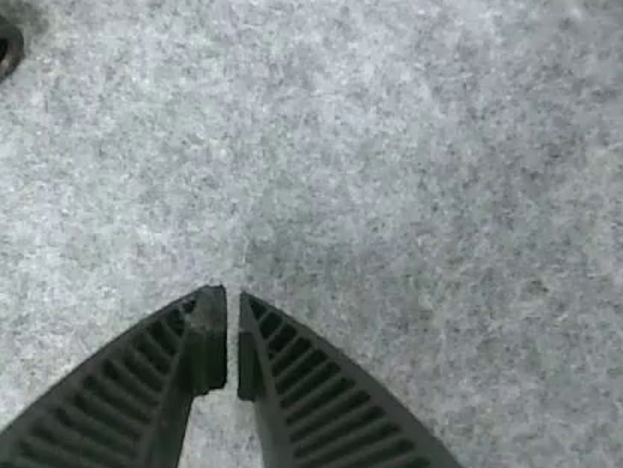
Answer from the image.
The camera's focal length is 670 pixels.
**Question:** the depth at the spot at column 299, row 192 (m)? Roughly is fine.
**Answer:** I'd estimate 0.14 m.

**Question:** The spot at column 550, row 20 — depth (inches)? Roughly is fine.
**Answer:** About 6 in from the camera.

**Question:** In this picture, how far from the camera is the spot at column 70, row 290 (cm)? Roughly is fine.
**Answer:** It's about 14 cm away.

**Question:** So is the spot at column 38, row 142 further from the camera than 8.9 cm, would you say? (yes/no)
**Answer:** yes

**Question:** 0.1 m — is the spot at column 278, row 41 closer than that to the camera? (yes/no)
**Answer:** no

